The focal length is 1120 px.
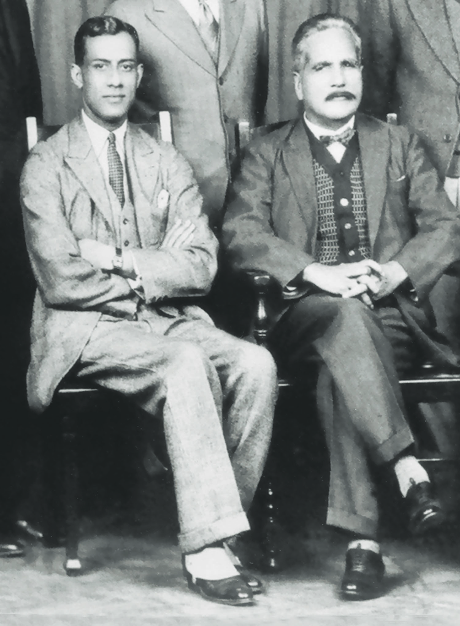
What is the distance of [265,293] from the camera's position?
10.2ft

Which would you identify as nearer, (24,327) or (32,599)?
(32,599)

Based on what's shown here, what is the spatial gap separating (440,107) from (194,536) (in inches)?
68.7

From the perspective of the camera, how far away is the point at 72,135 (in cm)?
325

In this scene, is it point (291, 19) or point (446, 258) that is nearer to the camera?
point (446, 258)

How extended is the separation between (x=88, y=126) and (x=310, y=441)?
114 centimetres

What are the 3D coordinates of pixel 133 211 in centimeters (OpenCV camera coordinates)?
(-28, -29, 323)

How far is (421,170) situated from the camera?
11.0 feet

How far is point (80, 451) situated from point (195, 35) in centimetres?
142

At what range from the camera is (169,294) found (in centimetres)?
310

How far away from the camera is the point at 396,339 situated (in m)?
3.18

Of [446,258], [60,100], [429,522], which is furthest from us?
[60,100]

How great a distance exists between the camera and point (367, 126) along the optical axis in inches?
133

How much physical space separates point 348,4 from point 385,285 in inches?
54.9

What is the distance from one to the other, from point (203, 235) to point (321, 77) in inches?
22.4

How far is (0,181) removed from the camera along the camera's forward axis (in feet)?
11.2

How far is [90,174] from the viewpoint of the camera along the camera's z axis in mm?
3199

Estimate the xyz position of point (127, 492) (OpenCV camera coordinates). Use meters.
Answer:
(-0.34, 0.60, 3.70)

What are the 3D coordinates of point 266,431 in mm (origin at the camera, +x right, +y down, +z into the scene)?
(97, 316, 2969)

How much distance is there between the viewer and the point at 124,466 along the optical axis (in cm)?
373

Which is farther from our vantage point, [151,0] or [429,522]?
[151,0]

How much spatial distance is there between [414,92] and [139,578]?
73.2 inches

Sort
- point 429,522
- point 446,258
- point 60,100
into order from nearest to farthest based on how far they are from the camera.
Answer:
point 429,522, point 446,258, point 60,100
